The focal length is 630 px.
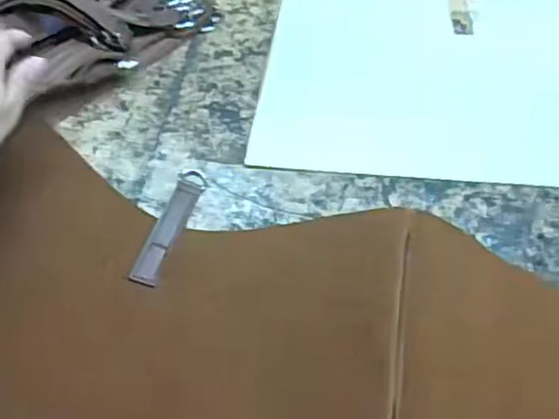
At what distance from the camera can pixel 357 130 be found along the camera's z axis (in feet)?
1.90

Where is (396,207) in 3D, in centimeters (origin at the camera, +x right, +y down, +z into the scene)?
(8.8, -0.1, 51.5)

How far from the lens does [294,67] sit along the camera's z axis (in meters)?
0.61

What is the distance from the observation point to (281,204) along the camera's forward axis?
0.52 meters

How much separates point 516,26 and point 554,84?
77mm

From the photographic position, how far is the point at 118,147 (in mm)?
541

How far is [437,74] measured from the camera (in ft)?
2.07

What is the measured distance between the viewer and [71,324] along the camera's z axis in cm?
48.4

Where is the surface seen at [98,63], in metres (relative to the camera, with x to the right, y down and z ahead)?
(-0.170, -0.138, 0.577)

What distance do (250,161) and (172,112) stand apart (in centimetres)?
9.2

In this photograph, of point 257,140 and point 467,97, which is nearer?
point 257,140

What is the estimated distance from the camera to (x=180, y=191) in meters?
0.51

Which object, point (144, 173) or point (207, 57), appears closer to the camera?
point (144, 173)

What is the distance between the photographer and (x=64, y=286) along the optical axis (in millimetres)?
490

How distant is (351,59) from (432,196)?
0.570 ft

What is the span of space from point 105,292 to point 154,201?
3.34 inches

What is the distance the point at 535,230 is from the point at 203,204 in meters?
0.25

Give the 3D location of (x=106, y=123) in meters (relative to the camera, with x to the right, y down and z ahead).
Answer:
(-0.157, -0.078, 0.556)

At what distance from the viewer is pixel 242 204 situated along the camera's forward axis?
513mm
